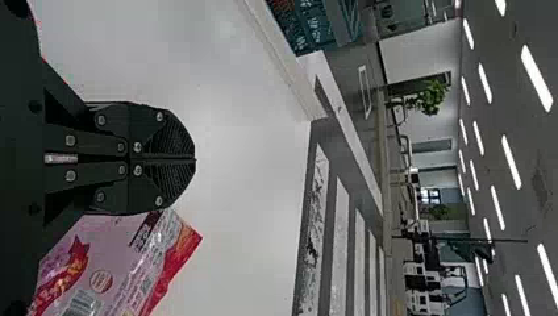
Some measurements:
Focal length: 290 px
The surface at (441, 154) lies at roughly 540 inches from the camera.
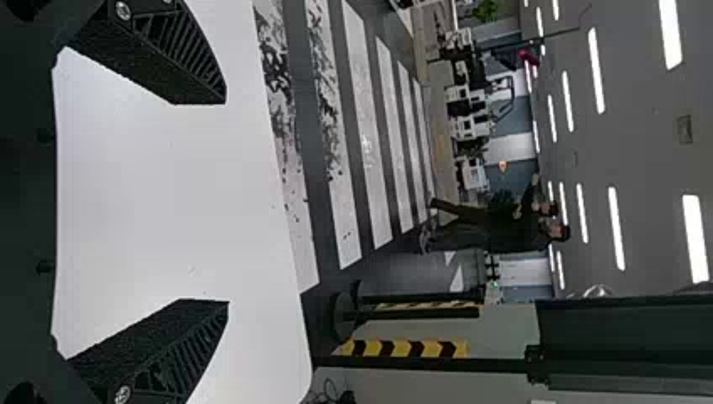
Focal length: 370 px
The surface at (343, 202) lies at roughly 107 inches from the camera.
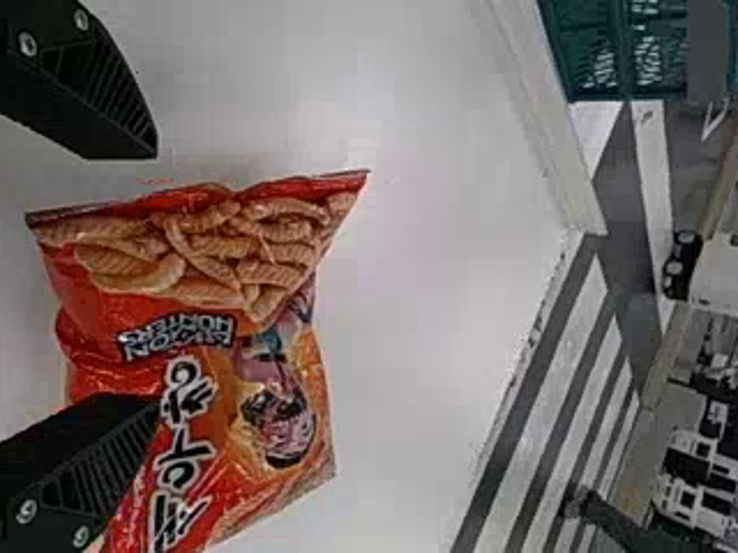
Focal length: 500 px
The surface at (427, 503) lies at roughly 21 inches from the camera.
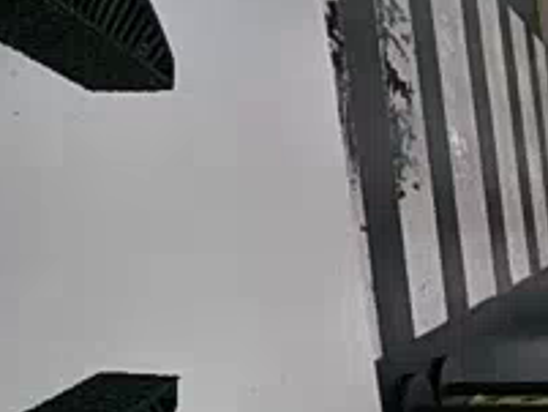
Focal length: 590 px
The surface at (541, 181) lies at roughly 197 inches from the camera.
